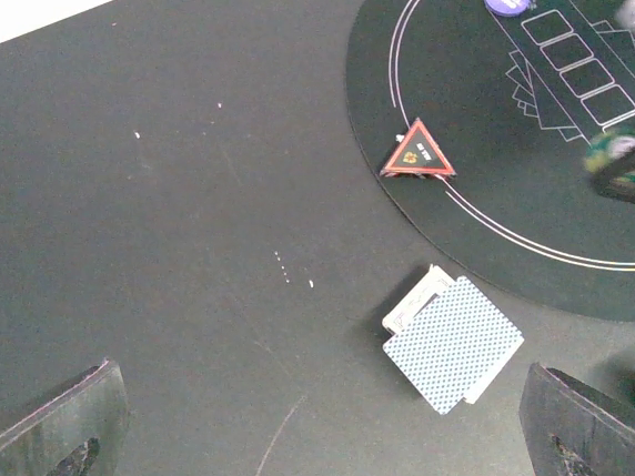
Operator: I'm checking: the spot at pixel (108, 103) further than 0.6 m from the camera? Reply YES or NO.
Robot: NO
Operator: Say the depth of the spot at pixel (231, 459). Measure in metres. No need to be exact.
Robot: The spot at pixel (231, 459) sits about 0.33 m away.
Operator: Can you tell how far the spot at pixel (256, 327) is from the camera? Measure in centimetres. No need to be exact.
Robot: 36 cm from the camera.
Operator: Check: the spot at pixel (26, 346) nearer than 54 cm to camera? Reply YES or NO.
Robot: YES
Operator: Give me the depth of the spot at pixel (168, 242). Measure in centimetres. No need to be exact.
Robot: It's about 39 cm away.
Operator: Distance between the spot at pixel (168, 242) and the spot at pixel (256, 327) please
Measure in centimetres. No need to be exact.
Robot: Somewhere around 11 cm.
